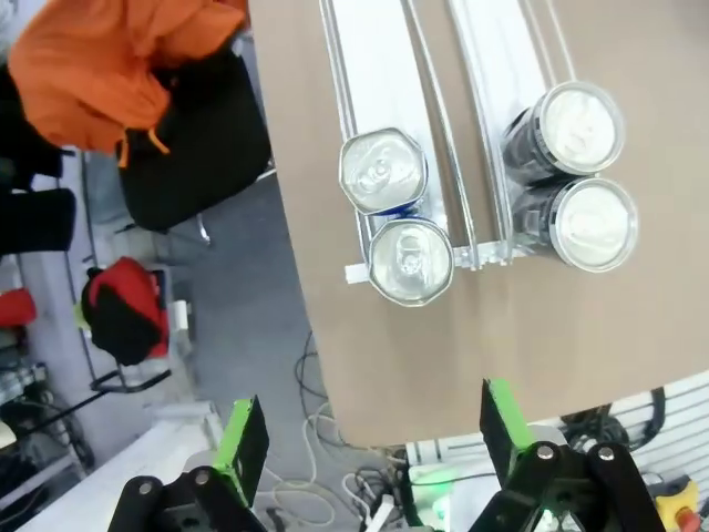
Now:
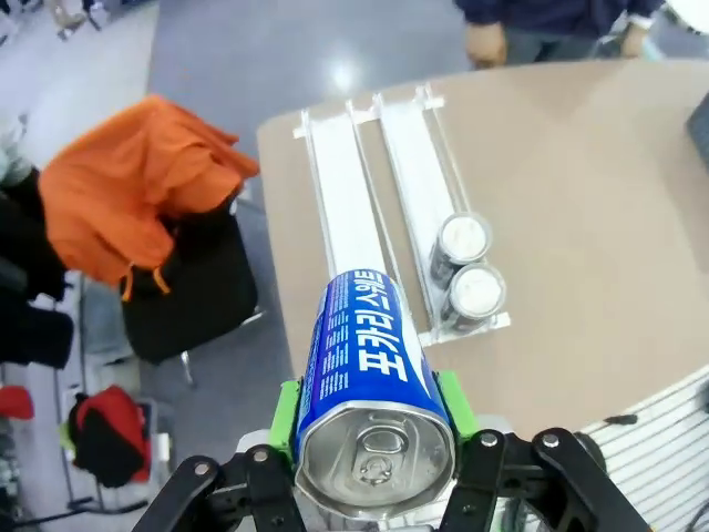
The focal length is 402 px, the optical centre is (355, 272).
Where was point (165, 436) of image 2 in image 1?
[182, 303]
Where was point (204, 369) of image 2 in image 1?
[220, 228]
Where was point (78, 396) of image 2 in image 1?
[89, 271]
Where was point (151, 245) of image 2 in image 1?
[144, 103]
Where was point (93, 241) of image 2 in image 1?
[79, 111]
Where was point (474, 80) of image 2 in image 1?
out of view
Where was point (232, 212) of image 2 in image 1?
[237, 52]
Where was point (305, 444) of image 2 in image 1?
moved
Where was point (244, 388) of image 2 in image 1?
[263, 245]
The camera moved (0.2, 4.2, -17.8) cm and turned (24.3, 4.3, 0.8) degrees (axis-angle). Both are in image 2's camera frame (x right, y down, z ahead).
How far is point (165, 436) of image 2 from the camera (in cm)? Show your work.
Same point in image 1: (182, 303)
Lens distortion: too large to triangulate
Depth ≈ 130.8 cm
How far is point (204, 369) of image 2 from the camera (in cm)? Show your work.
Same point in image 1: (220, 228)
Lens distortion: too large to triangulate
Depth ≈ 148.6 cm
